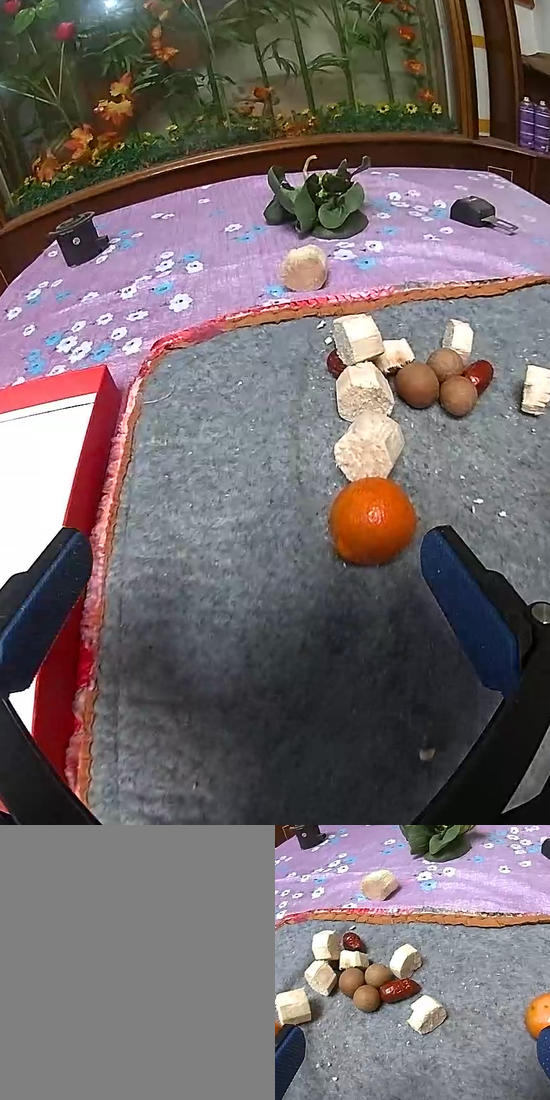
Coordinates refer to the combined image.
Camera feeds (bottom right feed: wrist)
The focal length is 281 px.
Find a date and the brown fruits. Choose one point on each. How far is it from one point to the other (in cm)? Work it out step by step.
Date: at (398, 990), depth ≈ 21.7 cm
Brown fruits: at (367, 1000), depth ≈ 20.9 cm
Gap in the image plane ≈ 2.5 cm
Depth gap = 21.7 - 20.9 = 0.8 cm
Straight-line distance = √(gap in the image plane² + depth gap²) = √(2.5² + 0.8²) = 2.6 cm
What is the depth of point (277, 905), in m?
0.399
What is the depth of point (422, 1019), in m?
0.187
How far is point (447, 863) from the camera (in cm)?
39.8
